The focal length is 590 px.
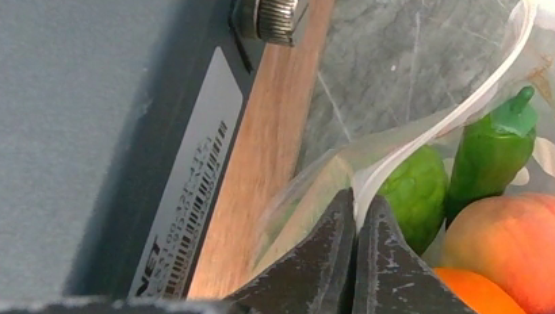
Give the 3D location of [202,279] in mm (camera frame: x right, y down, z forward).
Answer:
(-43, 73, 367)

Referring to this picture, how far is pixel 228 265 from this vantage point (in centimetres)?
36.7

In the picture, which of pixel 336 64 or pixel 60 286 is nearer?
pixel 60 286

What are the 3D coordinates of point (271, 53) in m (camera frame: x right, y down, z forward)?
(-0.002, -0.070, 0.401)

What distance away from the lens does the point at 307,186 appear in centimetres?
38.1

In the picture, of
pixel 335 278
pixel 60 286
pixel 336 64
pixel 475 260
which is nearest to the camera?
pixel 60 286

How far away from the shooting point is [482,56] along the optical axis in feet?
1.282

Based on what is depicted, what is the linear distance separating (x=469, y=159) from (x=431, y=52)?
16.5 cm

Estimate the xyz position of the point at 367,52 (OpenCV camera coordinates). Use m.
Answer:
(0.064, -0.074, 0.404)

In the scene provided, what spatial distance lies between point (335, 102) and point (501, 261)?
0.191 meters

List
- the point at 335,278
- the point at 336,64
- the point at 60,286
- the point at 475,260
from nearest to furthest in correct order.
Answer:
the point at 60,286 < the point at 335,278 < the point at 475,260 < the point at 336,64

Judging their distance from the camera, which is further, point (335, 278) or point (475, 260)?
point (475, 260)

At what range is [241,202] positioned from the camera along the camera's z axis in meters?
0.376

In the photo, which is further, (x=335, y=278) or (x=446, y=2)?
(x=446, y=2)

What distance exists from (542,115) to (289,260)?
0.169 metres

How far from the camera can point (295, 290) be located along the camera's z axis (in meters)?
0.086

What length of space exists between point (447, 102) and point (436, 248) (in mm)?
147

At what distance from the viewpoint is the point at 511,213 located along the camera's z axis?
0.801ft

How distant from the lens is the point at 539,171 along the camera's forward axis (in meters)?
0.256

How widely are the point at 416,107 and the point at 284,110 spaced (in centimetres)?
8.8

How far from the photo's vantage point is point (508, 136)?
23.0cm

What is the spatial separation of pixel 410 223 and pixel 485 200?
3.8 cm

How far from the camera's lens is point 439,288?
0.084 m
